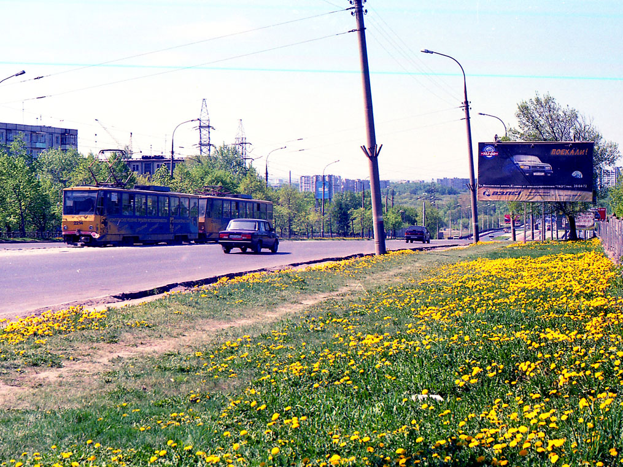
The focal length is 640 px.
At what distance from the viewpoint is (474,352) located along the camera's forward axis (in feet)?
21.3

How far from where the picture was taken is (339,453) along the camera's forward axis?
430cm

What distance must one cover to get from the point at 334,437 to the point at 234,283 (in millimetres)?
11184

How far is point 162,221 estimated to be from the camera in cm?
4074

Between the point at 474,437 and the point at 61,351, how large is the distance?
5439 millimetres

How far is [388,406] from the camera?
17.2 ft

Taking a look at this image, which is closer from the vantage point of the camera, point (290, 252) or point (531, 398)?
point (531, 398)

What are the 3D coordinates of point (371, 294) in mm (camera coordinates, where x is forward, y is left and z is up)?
(13215, -1229, -1267)

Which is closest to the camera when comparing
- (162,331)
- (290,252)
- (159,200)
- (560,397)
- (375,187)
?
(560,397)

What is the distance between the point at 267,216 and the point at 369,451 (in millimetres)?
51376

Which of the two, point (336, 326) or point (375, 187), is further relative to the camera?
point (375, 187)

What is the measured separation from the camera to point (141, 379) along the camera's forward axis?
6653 mm

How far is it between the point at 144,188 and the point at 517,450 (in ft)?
125

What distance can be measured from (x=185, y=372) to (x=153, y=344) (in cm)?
181

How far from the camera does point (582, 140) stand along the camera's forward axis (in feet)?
168

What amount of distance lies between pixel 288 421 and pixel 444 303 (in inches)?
249

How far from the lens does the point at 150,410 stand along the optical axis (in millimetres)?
5514

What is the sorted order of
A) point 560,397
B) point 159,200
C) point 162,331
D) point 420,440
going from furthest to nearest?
1. point 159,200
2. point 162,331
3. point 560,397
4. point 420,440

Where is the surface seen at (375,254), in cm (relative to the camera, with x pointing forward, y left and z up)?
(2691, -271, -88)

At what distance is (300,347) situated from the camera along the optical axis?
7.87 m

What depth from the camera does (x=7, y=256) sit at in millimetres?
22315

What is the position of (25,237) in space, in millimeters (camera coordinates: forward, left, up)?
(53838, 23815, -360)

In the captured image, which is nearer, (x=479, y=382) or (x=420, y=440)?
(x=420, y=440)
